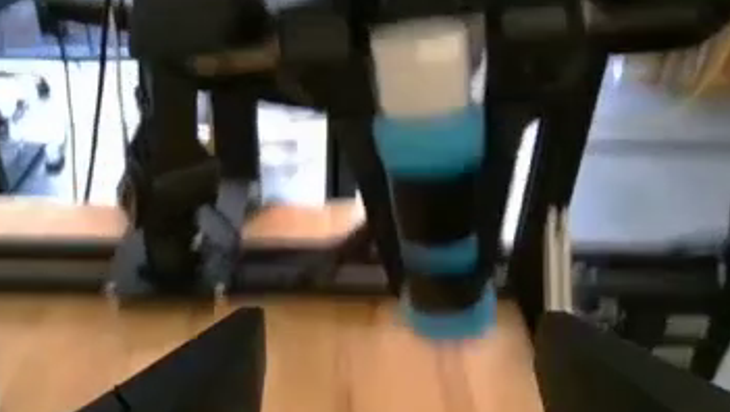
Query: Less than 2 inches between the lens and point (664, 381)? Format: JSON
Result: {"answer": false}
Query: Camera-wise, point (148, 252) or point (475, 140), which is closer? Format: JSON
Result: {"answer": "point (475, 140)"}
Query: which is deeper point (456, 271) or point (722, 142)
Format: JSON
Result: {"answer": "point (722, 142)"}
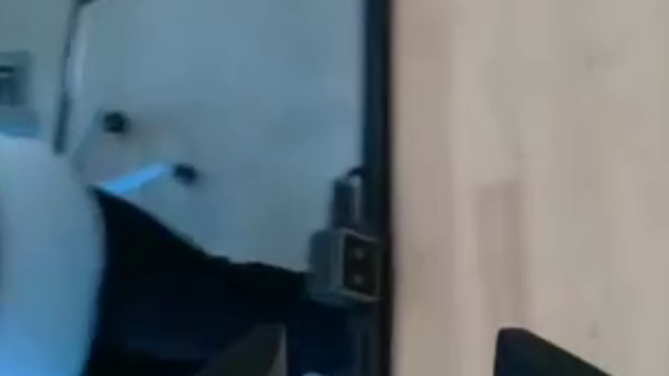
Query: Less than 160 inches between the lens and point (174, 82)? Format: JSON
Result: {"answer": true}
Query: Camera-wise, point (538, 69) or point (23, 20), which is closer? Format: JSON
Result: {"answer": "point (538, 69)"}
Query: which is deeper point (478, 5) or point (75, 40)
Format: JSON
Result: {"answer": "point (75, 40)"}
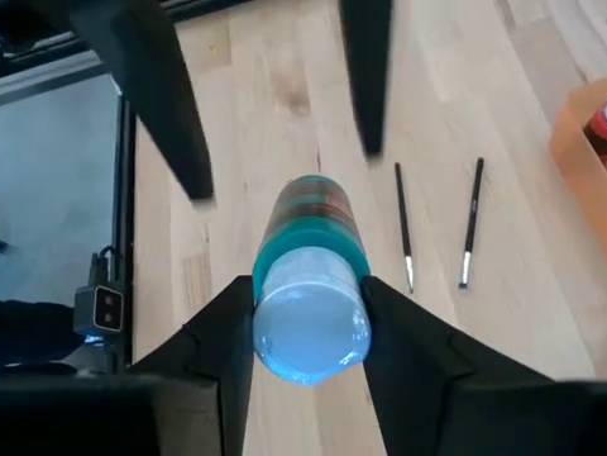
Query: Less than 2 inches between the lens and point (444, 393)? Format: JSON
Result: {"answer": false}
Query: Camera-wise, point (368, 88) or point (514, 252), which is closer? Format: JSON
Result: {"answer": "point (368, 88)"}
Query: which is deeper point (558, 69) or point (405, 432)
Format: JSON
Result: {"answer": "point (558, 69)"}
